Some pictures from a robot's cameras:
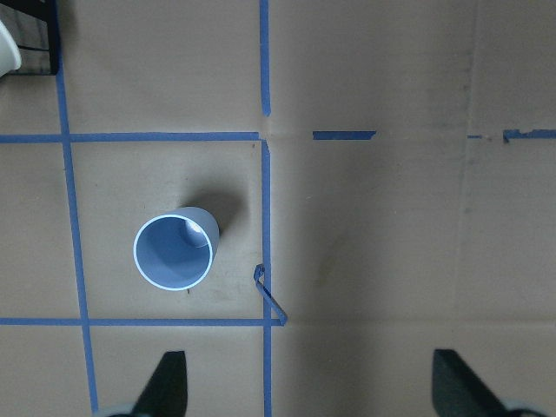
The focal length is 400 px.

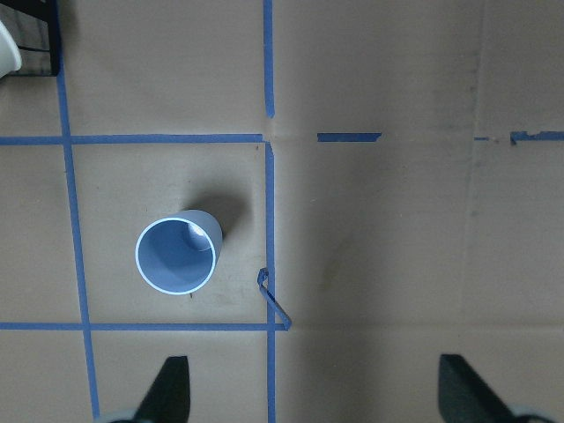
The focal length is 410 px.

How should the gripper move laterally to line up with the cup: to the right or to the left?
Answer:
Left.
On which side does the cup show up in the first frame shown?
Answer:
Left.
